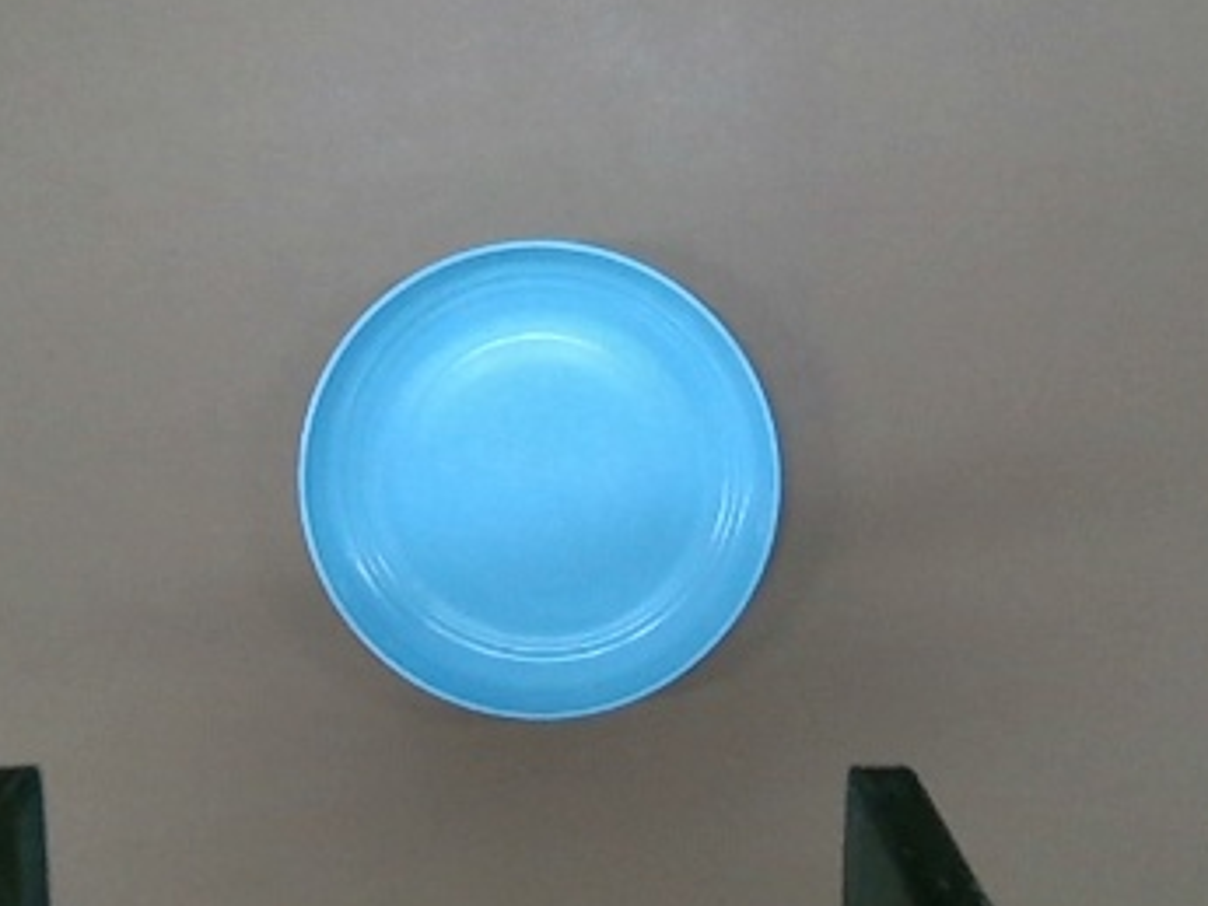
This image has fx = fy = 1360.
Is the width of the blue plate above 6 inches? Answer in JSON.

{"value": true}

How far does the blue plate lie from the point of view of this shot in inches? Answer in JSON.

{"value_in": 22.5}

